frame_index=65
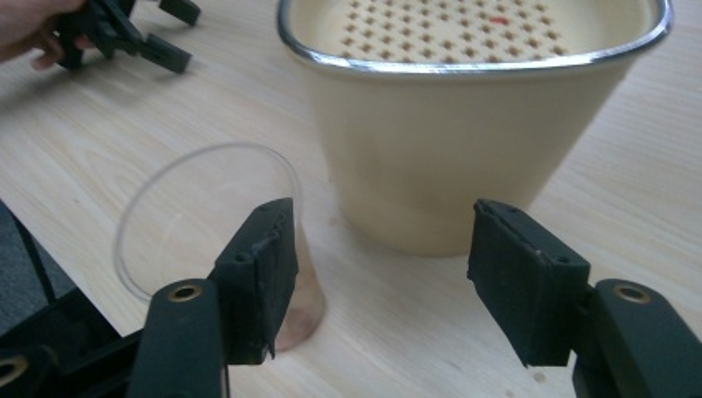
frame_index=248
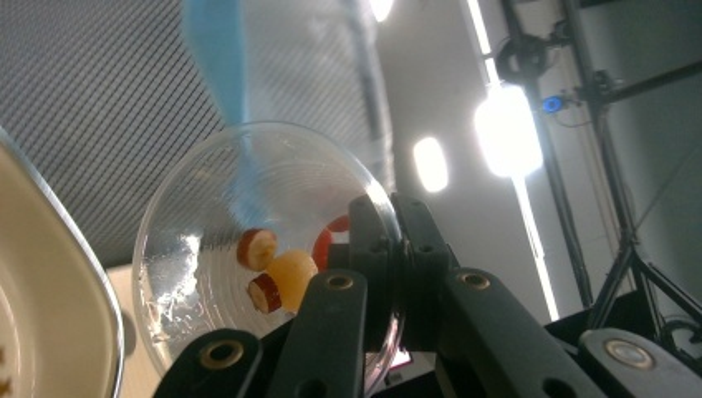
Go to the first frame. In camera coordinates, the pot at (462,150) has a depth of 14 cm.
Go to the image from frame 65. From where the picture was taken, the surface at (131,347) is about 6 cm away.
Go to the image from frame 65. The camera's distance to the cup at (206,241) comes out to 24 cm.
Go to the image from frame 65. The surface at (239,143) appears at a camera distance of 29 cm.
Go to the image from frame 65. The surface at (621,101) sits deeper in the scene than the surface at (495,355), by 10 cm.
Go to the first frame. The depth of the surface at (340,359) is 19 cm.
